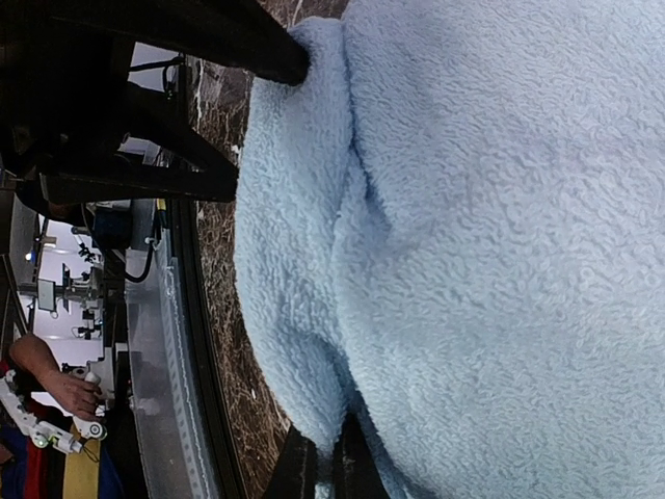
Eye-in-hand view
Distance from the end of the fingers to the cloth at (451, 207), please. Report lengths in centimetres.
~7.0 cm
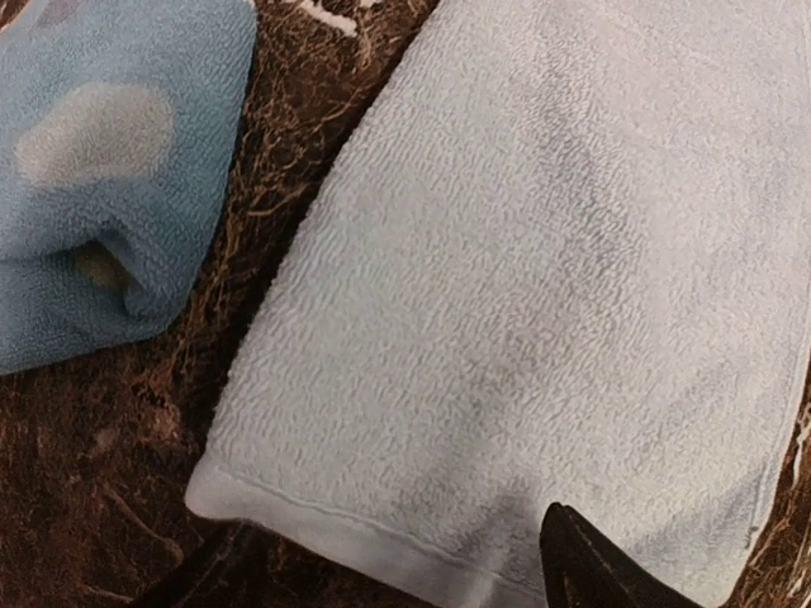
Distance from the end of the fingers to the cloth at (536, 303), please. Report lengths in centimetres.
~6.5 cm
